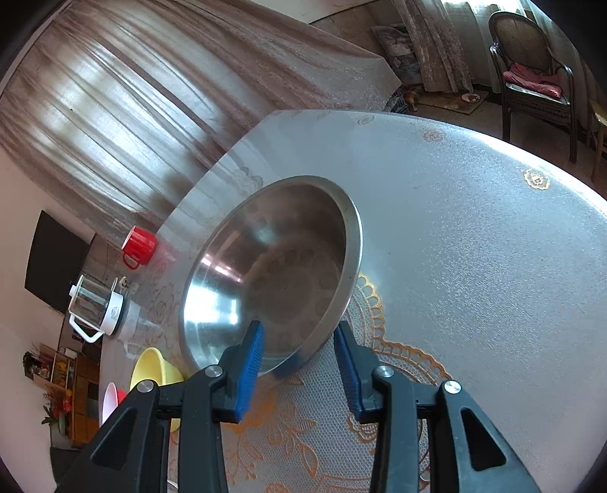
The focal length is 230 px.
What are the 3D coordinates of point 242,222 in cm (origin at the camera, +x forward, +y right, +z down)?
(21.2, -5.3, -4.0)

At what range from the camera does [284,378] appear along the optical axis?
10.9 centimetres

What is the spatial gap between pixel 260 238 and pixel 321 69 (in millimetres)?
1545

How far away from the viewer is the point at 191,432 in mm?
47

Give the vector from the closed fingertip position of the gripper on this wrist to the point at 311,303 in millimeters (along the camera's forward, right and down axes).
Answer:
(48, 9, -7)

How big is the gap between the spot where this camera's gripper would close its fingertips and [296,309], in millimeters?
53

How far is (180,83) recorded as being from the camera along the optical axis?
3.433 feet

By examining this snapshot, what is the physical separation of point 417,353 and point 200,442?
0.125 metres

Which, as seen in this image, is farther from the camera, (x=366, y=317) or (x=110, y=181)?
(x=110, y=181)

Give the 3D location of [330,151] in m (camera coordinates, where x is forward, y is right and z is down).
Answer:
(0.285, 0.043, -0.153)

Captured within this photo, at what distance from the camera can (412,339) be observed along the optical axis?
128 mm

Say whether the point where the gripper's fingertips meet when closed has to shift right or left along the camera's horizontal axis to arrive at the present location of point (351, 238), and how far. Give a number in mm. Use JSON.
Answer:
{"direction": "right", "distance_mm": 28}

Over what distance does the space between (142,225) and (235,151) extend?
4.697ft

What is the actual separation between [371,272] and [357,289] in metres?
0.017

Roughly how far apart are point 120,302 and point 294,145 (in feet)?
2.020

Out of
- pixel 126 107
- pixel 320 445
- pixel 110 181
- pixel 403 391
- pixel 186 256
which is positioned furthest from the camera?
pixel 110 181

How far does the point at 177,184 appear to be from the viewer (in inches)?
58.09

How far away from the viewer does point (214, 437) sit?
0.158ft

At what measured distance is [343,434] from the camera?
0.389ft

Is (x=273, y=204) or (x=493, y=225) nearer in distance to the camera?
(x=493, y=225)

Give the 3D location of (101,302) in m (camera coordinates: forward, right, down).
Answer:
(0.478, -0.558, 0.106)

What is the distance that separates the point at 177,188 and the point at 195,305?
5.344ft

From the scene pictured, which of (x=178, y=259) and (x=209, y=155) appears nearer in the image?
(x=178, y=259)

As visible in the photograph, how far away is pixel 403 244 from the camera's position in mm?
163

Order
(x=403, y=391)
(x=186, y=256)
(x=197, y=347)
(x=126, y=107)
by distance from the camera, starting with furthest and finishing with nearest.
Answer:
(x=126, y=107)
(x=186, y=256)
(x=197, y=347)
(x=403, y=391)

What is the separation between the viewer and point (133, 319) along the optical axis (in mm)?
436

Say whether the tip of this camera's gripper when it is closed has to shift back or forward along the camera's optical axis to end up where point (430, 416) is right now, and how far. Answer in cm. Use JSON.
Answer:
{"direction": "back", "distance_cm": 6.8}
